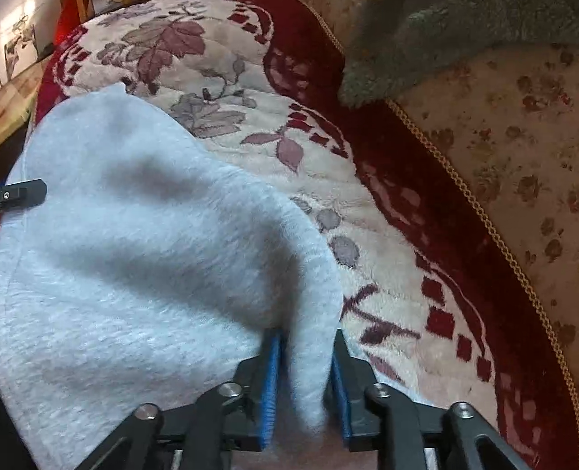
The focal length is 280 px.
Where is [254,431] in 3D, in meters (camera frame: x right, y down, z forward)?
(-0.010, 0.052, 0.060)

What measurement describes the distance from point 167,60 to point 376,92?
11.87 inches

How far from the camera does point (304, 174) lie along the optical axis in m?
0.260

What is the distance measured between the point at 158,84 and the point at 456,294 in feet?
1.496

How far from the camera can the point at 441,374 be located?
0.533ft

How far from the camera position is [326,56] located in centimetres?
36.8

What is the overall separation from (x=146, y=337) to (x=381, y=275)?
0.169 metres

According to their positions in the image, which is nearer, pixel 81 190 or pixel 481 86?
pixel 81 190

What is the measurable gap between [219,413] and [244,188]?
10.4 centimetres

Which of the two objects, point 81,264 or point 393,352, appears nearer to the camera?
point 81,264

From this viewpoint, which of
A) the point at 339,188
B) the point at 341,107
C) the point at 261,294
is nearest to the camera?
the point at 261,294

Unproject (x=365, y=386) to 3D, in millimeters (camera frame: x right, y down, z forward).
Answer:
(24, 48, 76)

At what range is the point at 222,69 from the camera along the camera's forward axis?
35.7 centimetres

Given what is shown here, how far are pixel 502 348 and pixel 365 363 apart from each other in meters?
0.207

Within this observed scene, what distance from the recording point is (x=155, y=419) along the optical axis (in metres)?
0.058

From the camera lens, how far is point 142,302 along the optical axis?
0.123m

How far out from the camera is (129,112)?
0.666 ft

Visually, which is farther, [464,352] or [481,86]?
[481,86]

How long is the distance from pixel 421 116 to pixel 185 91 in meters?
0.320

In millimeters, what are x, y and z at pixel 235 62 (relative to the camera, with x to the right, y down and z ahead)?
(-85, -268, 359)

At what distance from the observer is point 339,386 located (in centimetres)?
7.9

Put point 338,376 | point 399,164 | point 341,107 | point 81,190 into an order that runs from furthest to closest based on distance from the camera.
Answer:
point 341,107
point 399,164
point 81,190
point 338,376

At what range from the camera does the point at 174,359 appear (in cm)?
10.3
